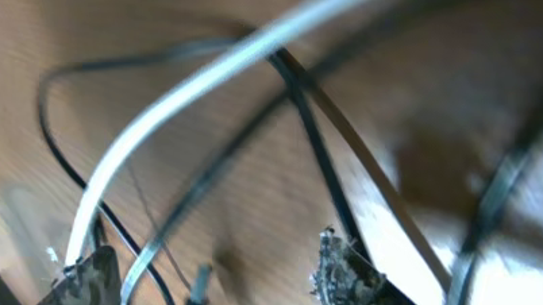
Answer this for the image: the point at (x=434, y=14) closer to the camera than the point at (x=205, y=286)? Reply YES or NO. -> YES
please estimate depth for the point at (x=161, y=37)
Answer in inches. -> 5.6 inches
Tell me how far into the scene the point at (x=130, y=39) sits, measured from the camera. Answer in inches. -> 6.1 inches
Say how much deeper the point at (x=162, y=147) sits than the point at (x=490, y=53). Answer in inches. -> 3.1 inches
